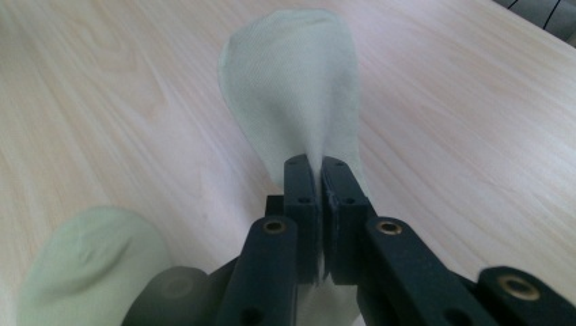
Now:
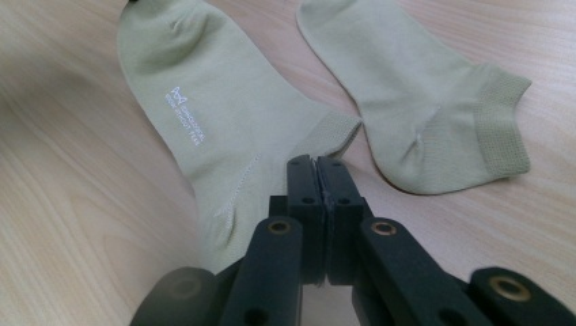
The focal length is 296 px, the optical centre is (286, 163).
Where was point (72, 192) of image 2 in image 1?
out of view
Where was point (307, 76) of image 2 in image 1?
hidden
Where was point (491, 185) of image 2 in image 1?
out of view
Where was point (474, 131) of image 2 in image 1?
out of view
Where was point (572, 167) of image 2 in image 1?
out of view
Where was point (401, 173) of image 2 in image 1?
out of view
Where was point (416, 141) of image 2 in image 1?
out of view
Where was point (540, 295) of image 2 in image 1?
on the gripper
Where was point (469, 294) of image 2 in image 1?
on the gripper
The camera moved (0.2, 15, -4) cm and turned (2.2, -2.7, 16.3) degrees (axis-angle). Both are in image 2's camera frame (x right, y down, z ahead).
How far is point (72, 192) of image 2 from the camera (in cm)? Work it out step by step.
Same point in image 1: out of view, so can't triangulate
Estimated depth ≈ 18.2 cm
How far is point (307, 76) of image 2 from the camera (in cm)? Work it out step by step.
Same point in image 1: hidden, so can't triangulate
Estimated depth ≈ 20.2 cm
